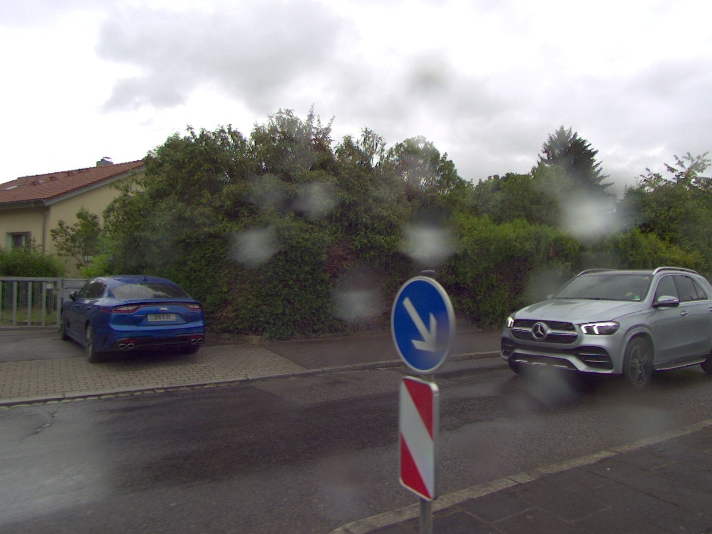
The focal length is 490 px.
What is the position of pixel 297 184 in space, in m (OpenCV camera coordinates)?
(-1.33, -1.78, 11.07)

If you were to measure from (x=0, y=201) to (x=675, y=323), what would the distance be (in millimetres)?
28838

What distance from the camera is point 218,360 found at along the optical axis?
830 cm

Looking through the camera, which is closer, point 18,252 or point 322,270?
point 322,270

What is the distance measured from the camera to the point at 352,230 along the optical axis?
38.3ft

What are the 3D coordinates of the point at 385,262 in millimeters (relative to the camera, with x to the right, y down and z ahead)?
(719, -106, 12178)

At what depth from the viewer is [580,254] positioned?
16.6 m

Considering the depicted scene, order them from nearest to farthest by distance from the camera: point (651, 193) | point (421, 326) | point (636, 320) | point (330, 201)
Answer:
point (421, 326), point (636, 320), point (330, 201), point (651, 193)

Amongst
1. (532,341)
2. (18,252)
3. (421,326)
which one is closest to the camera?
(421,326)

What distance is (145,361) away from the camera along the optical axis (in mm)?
7912

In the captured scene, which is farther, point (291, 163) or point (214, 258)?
point (291, 163)

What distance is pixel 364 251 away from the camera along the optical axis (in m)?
11.7

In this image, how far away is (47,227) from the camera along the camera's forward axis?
2351 cm

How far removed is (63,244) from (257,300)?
1654 cm

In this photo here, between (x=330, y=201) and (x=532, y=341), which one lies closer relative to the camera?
(x=532, y=341)

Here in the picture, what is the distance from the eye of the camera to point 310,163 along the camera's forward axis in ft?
40.3

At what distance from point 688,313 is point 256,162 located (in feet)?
31.9

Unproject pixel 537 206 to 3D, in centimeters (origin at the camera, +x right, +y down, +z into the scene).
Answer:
(997, -320, 2739)

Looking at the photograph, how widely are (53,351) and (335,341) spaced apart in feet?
18.1

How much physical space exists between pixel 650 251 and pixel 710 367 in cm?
1243

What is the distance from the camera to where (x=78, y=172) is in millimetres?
27154

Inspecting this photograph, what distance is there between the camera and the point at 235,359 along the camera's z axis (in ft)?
27.6

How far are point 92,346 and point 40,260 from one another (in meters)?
13.5
